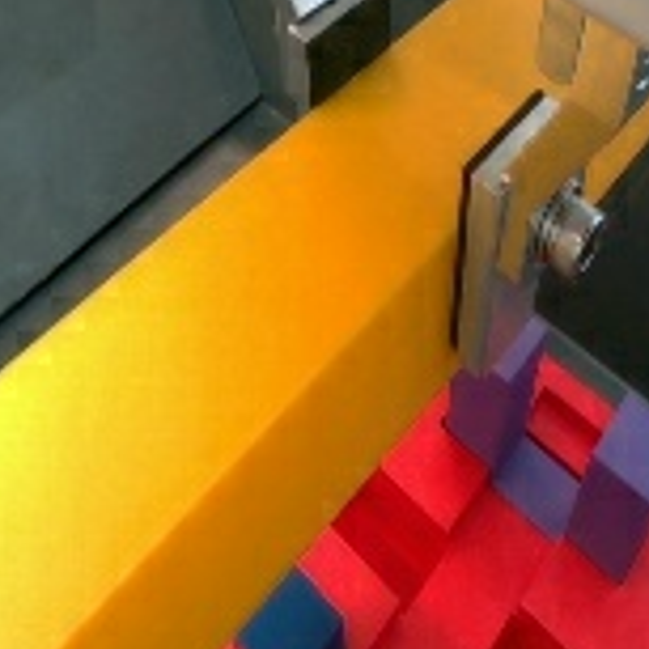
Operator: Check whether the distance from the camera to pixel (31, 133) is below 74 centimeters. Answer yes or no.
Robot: Yes.
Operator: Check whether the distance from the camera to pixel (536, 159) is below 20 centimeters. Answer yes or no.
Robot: Yes.
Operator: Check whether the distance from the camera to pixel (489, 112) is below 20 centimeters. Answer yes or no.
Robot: Yes.
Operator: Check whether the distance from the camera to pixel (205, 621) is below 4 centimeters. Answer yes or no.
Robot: No.
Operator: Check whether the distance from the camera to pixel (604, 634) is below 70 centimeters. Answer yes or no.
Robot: Yes.
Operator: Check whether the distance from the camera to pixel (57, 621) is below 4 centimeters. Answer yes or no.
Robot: No.
